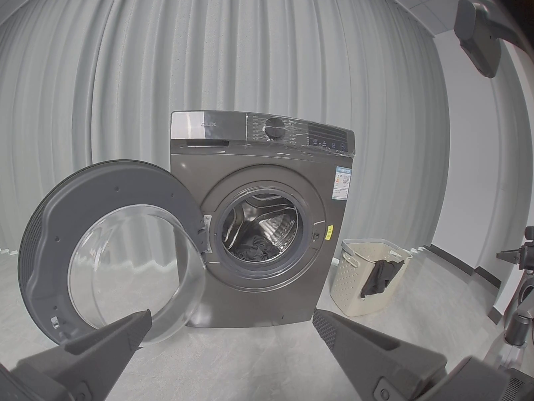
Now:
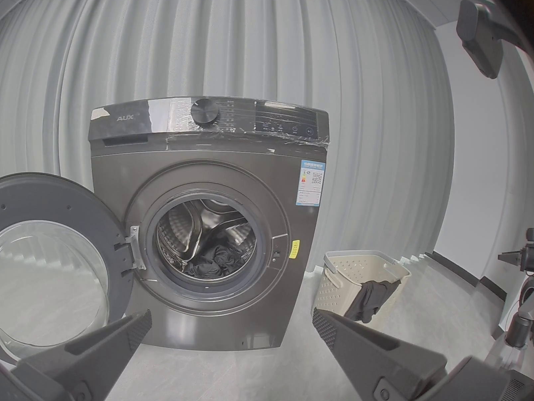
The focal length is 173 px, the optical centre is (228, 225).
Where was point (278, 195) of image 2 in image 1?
[320, 191]
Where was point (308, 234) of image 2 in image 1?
[339, 221]
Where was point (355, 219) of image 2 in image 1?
[362, 213]
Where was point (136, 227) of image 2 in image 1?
[208, 216]
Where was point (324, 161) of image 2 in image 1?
[350, 167]
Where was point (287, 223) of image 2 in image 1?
[325, 212]
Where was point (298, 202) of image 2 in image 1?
[333, 197]
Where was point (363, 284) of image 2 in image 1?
[376, 262]
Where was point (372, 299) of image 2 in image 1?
[383, 274]
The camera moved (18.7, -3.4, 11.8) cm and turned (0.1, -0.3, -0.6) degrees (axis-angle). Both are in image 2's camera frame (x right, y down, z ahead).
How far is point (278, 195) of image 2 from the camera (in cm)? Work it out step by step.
In image 1: (320, 191)
Lens distortion: too large to triangulate
Depth ≈ 40.4 cm
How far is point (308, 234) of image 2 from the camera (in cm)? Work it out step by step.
In image 1: (339, 221)
Lens distortion: too large to triangulate
Depth ≈ 44.2 cm
